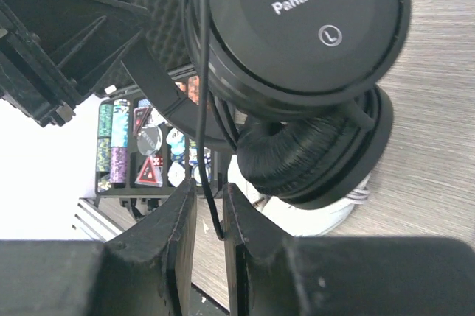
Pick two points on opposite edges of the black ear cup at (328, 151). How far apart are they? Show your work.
Physical size ≈ 6.1 cm
Endpoints: (241, 172), (389, 137)
Apparent size = √((389 - 241)² + (172 - 137)²) = 152 px
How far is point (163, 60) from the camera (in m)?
0.571
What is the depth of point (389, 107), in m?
0.120
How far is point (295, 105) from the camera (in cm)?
9.3
